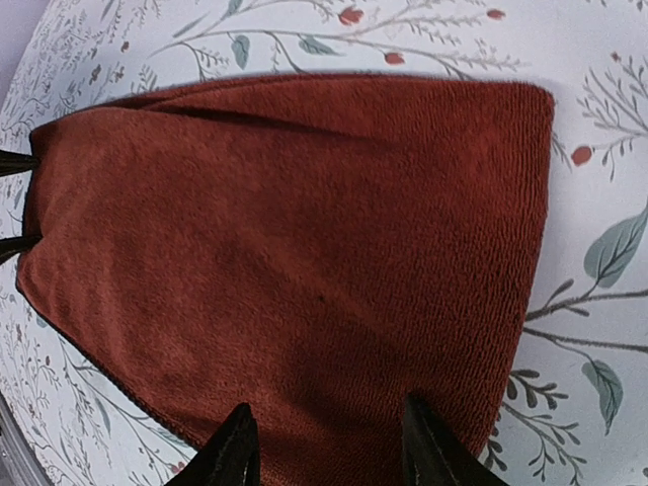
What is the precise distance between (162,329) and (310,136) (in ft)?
0.33

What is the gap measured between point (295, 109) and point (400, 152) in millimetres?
43

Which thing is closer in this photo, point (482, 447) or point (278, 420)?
point (482, 447)

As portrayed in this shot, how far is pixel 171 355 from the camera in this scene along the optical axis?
5.11 inches

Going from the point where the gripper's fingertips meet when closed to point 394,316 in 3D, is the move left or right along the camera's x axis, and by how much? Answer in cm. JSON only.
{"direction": "right", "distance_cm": 1.9}

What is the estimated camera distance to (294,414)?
0.11 m

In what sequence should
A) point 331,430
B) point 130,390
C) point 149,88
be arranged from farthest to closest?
1. point 149,88
2. point 130,390
3. point 331,430

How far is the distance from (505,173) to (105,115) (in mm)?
201

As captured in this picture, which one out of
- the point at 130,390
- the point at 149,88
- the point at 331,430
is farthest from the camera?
the point at 149,88

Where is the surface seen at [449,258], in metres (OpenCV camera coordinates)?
(0.036, 0.005, 0.096)

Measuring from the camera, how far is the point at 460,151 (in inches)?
3.83

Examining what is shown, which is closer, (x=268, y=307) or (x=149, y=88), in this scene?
(x=268, y=307)

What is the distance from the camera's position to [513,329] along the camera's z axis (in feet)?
0.29

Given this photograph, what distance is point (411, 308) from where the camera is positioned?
0.324 ft

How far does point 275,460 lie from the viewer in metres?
0.11

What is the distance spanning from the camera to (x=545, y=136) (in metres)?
0.09

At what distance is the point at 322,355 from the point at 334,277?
26 mm

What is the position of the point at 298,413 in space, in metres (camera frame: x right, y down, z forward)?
(-0.009, 0.060, 0.109)

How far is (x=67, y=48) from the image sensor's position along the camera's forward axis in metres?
0.25

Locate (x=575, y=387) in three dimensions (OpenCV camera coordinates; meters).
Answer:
(0.077, 0.045, 0.080)

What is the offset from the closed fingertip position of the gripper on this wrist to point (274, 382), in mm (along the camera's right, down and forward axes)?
(-19, -3, 19)

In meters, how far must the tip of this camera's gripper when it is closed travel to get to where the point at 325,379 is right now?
0.01

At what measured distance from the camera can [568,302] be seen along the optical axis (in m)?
0.08

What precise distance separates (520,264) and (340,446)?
8.2 cm

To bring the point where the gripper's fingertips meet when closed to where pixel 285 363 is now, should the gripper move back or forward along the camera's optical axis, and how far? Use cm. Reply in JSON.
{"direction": "forward", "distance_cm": 1.9}

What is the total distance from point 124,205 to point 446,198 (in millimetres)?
142

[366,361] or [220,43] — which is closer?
[366,361]
